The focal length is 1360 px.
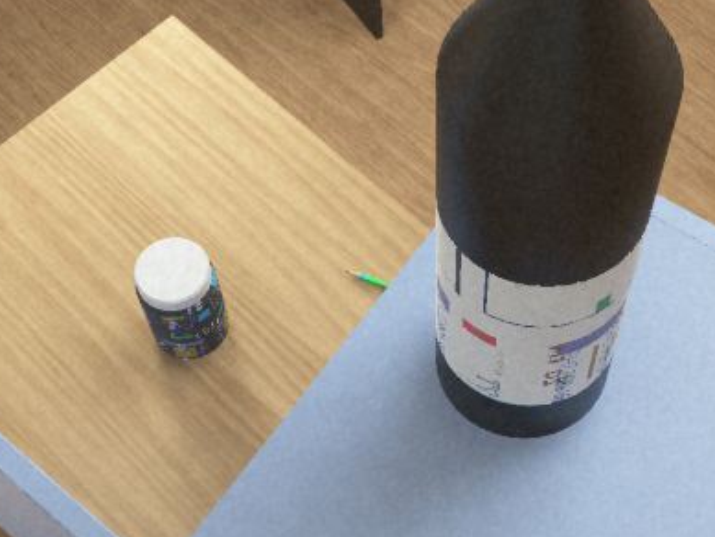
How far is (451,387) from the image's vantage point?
66.2cm

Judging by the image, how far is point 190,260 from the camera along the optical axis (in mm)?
1108

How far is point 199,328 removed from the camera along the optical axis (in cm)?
113.1

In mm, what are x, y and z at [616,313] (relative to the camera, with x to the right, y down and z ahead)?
(112, 19, 585)

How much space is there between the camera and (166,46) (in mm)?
1350

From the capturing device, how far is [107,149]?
1293 mm

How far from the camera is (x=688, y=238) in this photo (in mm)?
719

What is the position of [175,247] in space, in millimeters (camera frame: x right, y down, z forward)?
(-149, -17, 1115)

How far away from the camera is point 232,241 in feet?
4.05

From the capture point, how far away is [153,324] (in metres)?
1.13

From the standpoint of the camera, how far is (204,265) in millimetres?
1104

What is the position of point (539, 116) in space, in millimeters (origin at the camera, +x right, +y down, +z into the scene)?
(61, -50, 455)
